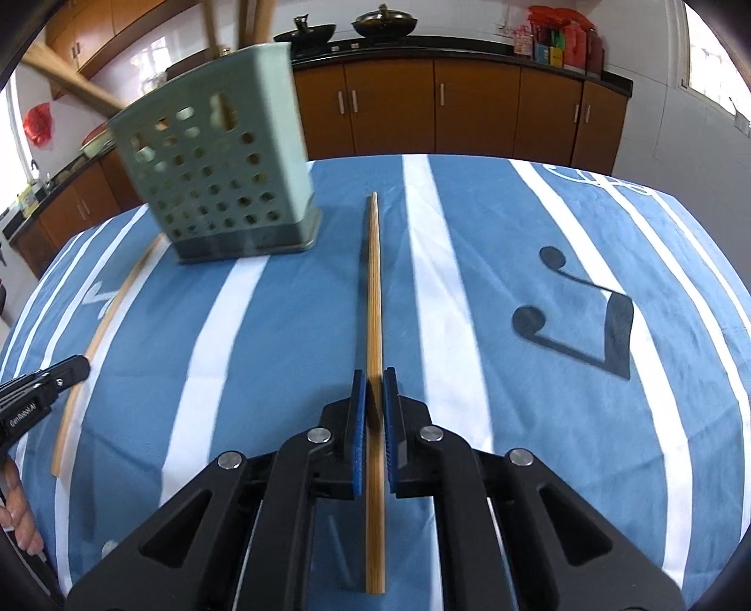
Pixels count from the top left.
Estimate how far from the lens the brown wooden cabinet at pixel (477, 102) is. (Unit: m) 1.014m
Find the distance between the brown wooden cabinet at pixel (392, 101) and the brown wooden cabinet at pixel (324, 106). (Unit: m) 0.294m
